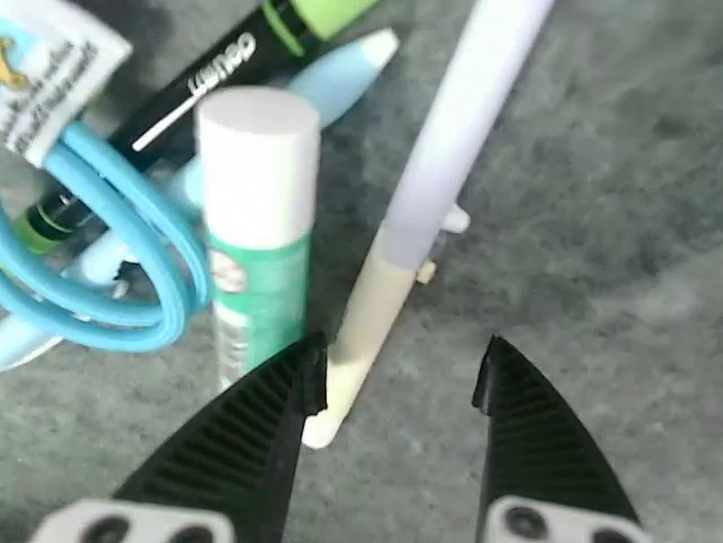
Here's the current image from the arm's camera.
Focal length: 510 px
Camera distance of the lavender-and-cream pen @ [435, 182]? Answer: About 10.4cm.
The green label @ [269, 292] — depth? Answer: About 9.9cm.
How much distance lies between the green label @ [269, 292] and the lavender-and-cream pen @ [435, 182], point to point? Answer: About 4.0cm.
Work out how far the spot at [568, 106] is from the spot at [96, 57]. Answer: About 8.8cm.
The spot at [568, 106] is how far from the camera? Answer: About 10.1cm.
